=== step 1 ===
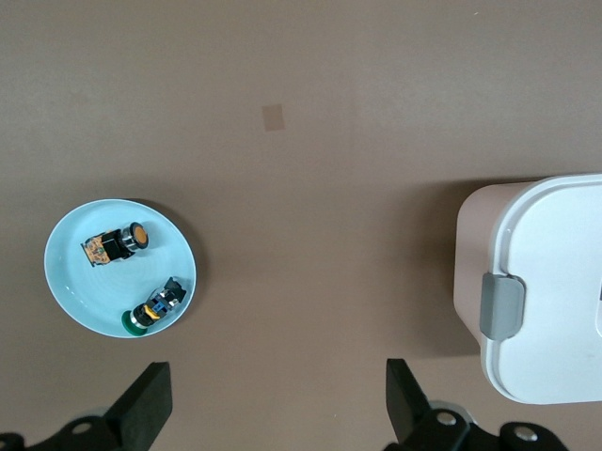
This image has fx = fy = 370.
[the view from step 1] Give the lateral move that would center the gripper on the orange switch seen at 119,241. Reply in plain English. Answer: 212 mm left, more or less.
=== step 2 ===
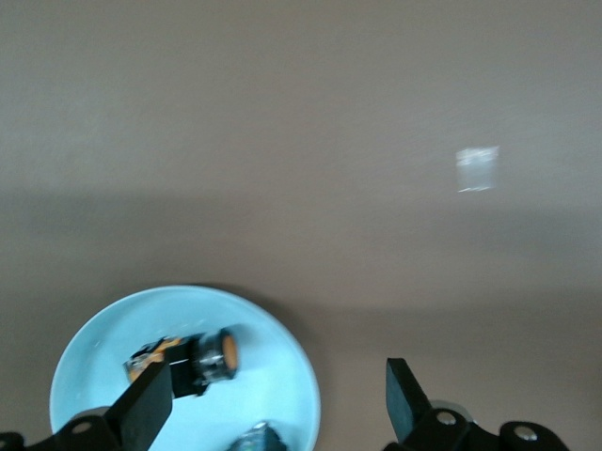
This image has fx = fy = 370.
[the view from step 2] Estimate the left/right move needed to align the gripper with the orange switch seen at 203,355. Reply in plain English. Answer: For the orange switch seen at 203,355: 56 mm left.
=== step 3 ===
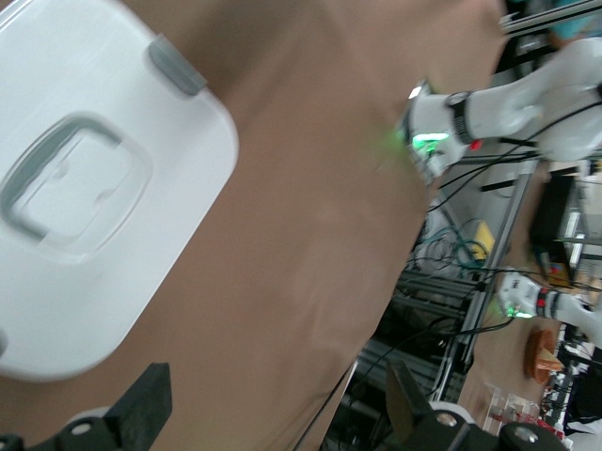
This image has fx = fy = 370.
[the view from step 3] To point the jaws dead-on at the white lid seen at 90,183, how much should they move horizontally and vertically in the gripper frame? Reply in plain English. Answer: Approximately 199 mm left and 90 mm up.
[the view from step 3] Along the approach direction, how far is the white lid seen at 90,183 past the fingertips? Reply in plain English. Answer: 197 mm more.
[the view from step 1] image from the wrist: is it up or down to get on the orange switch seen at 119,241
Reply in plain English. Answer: It's up.
